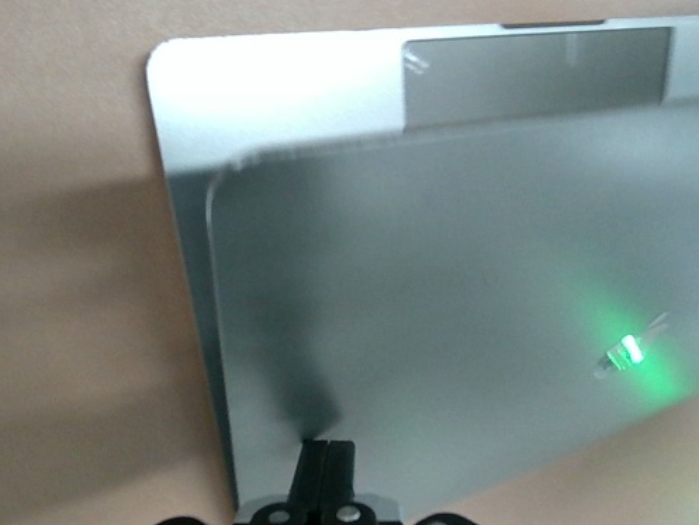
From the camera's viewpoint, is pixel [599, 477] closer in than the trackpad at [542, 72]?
no

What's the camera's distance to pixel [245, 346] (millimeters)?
roughly 178 mm

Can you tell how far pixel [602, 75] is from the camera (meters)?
roughly 0.229 m

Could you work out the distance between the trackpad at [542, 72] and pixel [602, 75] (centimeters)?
roughly 3.4 cm

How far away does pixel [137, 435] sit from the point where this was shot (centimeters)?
roughly 19.6 cm

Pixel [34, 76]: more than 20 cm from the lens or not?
no

